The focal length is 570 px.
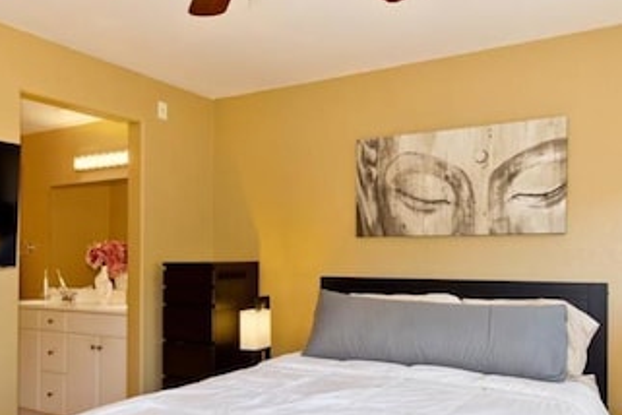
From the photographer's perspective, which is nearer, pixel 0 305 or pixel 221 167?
pixel 0 305

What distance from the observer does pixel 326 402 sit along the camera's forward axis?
2058mm

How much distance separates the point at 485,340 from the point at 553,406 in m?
0.54

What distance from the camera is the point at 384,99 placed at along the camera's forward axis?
3691mm

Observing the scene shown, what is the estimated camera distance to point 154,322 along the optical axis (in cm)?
377

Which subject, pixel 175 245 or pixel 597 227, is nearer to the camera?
pixel 597 227

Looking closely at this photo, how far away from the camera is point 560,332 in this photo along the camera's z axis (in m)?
2.47

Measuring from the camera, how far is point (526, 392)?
7.30 ft

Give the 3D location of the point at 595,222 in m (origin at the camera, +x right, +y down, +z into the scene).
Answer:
(1.49, 0.08, 2.96)

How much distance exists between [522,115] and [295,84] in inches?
61.5

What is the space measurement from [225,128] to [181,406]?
2693 mm

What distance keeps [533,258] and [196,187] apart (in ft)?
7.79

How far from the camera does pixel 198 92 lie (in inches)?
168

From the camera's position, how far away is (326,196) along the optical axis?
3.84 metres

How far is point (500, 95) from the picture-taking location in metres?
3.30

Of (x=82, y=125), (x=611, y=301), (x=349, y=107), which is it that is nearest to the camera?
(x=611, y=301)

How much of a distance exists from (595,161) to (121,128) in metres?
3.59

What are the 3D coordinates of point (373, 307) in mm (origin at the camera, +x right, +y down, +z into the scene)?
(321, 519, 2893)

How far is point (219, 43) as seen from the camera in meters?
3.33

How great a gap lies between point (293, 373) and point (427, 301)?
79 centimetres

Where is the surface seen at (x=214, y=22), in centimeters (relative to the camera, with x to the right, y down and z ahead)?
(-49, -93, 305)

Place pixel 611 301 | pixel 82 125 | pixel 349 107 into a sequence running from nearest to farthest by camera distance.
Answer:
pixel 611 301
pixel 349 107
pixel 82 125

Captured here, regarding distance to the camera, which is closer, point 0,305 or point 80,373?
point 0,305
